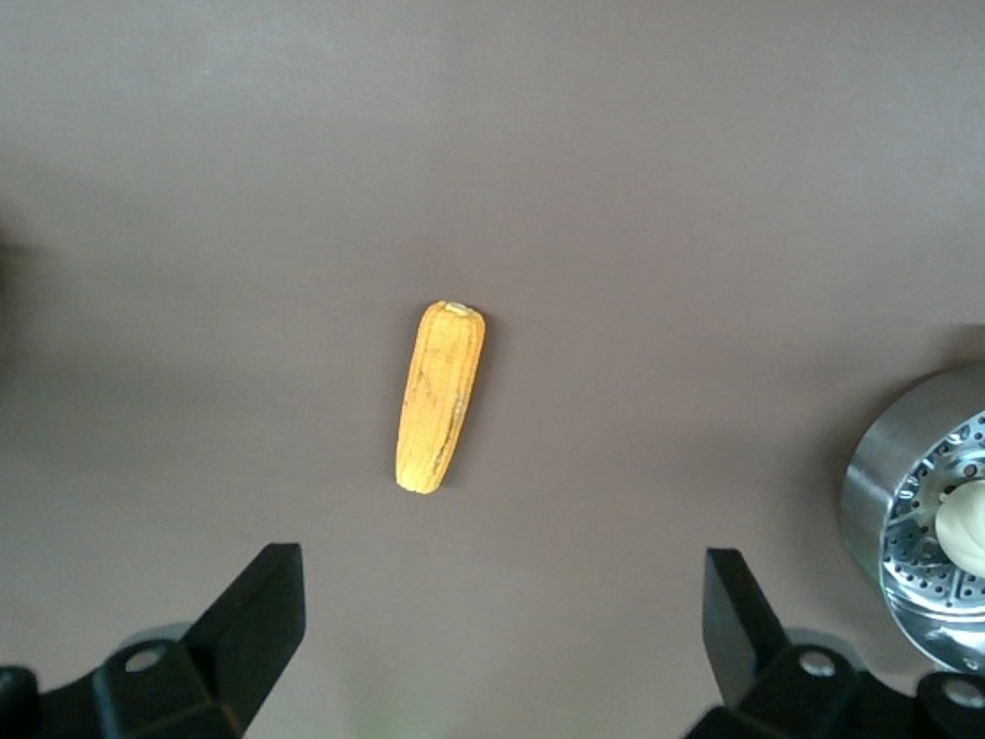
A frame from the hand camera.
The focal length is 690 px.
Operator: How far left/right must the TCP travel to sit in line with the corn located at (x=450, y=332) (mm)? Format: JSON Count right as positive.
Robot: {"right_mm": -63}
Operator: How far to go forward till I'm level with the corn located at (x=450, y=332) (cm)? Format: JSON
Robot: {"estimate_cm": 34.7}
